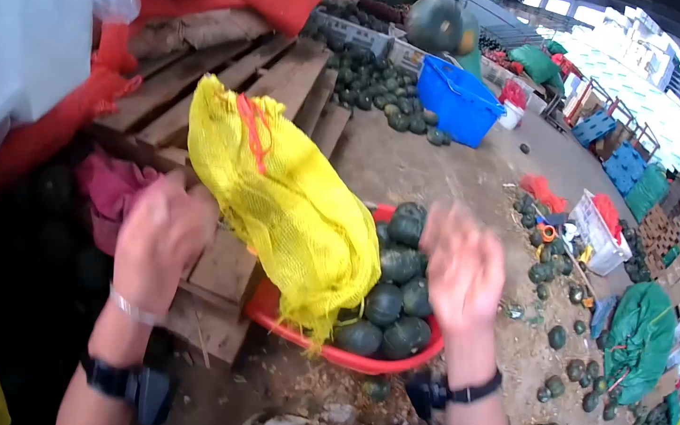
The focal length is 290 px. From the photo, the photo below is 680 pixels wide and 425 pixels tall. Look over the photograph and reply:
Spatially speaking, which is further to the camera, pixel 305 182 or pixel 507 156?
pixel 507 156

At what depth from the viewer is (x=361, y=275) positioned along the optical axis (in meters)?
0.47

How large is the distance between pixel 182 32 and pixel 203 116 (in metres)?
0.39

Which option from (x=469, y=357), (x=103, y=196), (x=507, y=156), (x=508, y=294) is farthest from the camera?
(x=507, y=156)

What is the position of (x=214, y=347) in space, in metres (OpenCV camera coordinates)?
(-0.230, 0.263, 0.472)

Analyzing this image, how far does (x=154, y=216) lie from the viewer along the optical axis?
0.21 meters

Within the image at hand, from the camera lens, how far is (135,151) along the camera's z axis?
1.439 ft

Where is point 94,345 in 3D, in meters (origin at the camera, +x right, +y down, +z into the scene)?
(-0.218, 0.132, 0.173)

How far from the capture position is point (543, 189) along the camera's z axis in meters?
1.46

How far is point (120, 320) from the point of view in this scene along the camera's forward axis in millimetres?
188

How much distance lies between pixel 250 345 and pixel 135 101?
612 millimetres

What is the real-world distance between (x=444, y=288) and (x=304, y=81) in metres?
0.70

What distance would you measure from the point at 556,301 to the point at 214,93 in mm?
1522

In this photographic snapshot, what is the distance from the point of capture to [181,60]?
645 millimetres

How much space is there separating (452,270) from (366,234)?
21.6 centimetres

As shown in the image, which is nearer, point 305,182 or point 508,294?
point 305,182

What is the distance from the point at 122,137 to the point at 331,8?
2.12m

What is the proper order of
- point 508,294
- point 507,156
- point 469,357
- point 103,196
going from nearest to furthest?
point 469,357 < point 103,196 < point 508,294 < point 507,156

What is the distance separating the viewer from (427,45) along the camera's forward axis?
0.42 metres

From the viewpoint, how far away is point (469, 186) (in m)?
1.37

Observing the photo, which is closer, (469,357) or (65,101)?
(469,357)

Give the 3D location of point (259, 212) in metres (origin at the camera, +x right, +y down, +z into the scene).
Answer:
(-0.136, 0.000, 0.482)

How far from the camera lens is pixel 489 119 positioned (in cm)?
157.7
